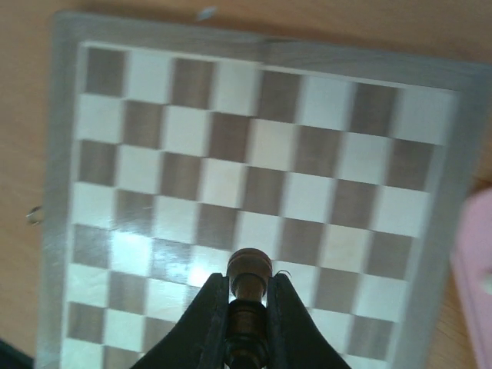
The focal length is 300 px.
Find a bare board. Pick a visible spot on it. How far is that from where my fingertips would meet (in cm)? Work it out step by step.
Where the fingertips would meet: pixel (249, 290), depth ≈ 9.5 cm
Bare board: pixel (115, 115), depth ≈ 20.2 cm
Forward = object depth - fingertip depth = 20.2 - 9.5 = 10.7 cm
Right of the fingertips ≈ -8.9 cm
Down from the fingertips ≈ -8.0 cm
Total distance = sqrt(forward^2 + right^2 + down^2) = sqrt(10.7^2 + (-8.9)^2 + (-8.0)^2) = 16.1 cm
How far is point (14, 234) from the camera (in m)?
0.248
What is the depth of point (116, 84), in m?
0.199
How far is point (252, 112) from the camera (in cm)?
19.4
